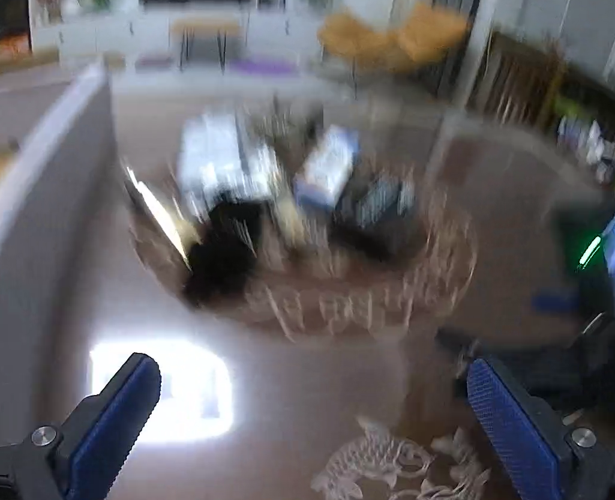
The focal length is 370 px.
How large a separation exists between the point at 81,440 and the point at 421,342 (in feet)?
0.925

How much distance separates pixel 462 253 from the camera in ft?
1.308

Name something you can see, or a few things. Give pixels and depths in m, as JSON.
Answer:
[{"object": "dark glossy table", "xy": [320, 388], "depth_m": 0.257}, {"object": "round patterned mat", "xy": [356, 304], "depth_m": 0.320}, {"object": "white-walled box", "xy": [20, 208], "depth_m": 0.214}]

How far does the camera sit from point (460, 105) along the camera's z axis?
2.594 m

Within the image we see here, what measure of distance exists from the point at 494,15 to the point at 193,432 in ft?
9.598

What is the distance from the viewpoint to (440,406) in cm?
25.6

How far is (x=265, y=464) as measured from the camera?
21.1cm

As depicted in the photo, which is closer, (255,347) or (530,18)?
(255,347)

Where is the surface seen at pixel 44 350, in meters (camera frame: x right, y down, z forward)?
(-0.209, 0.080, 0.232)

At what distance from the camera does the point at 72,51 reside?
2.389 metres

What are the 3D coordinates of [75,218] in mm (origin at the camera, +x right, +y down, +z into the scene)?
(-241, -32, 329)

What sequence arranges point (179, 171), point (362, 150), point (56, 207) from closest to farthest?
1. point (56, 207)
2. point (179, 171)
3. point (362, 150)

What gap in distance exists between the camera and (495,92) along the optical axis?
2257 millimetres

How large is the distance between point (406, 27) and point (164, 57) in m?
1.944

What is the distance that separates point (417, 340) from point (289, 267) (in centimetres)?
13.4

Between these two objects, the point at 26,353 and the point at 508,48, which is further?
the point at 508,48

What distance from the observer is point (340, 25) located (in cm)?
216.2

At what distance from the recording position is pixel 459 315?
32.7cm
